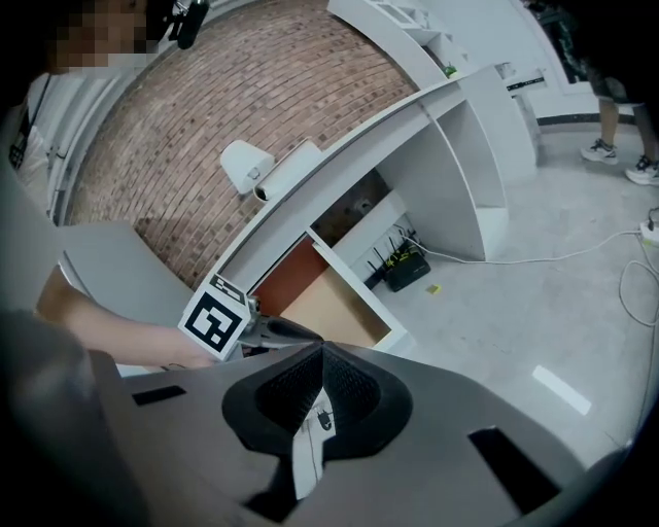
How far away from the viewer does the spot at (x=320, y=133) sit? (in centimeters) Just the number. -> 73.0
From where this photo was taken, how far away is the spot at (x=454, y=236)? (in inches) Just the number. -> 24.7
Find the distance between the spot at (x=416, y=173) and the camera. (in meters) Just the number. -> 0.553
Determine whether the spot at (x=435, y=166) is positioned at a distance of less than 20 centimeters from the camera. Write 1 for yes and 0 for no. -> 0
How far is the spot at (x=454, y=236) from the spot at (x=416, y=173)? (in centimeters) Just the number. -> 35.3
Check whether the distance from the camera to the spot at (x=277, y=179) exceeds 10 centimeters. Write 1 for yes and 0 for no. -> 1
